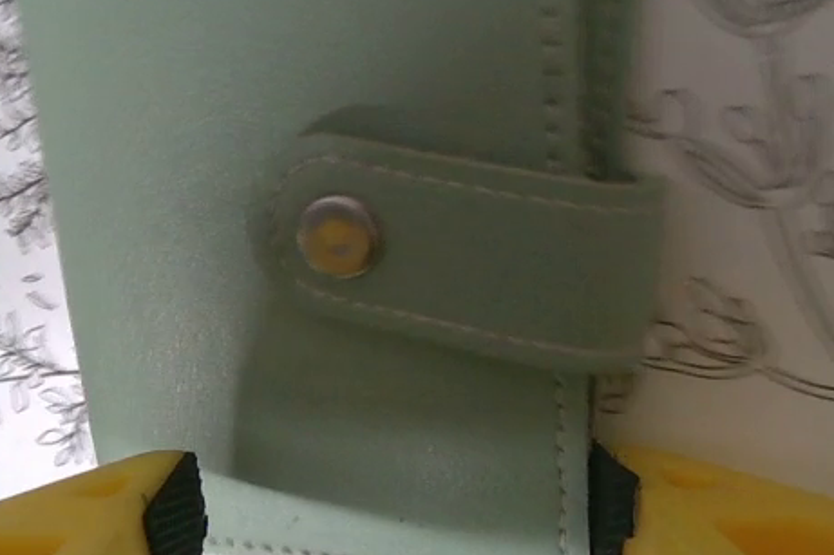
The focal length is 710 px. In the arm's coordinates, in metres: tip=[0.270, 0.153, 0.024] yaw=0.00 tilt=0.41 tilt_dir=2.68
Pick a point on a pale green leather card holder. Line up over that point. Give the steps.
Pale green leather card holder: at (324, 140)
Spot straight below the gripper: (394, 476)
Gap right in the image ≈ -0.007 m
Gap up in the image ≈ 0.045 m
Image right, in the arm's axes = (cos(yaw), sin(yaw)) = (cos(0.00), sin(0.00)) = (1.000, 0.000)
Image up, in the arm's axes = (-sin(yaw), cos(yaw)) = (0.000, 1.000)
Move = gap right × image right + gap up × image up = -0.007 × (1.000, 0.000) + 0.045 × (0.000, 1.000) = (-0.007, 0.045) m
New position = tip + move = (0.270, 0.153) + (-0.007, 0.045) = (0.263, 0.198) m
Distance to move = √((-0.007)² + 0.045²) = 0.046 m
Lined up to begin with (within 0.02 m)? 0.046 ≥ 0.02, so no
